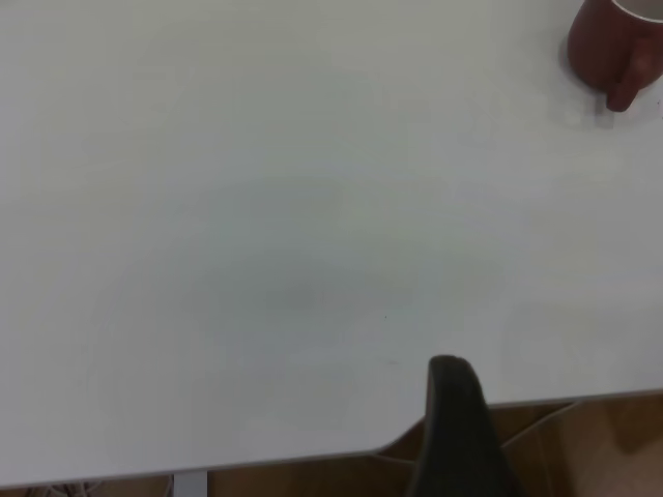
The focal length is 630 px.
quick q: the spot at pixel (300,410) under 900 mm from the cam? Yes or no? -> yes
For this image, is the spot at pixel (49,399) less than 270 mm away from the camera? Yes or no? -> no
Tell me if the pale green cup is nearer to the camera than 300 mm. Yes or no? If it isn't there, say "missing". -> missing
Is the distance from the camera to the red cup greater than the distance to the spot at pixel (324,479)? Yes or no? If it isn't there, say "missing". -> no
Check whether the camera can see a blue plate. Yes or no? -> no
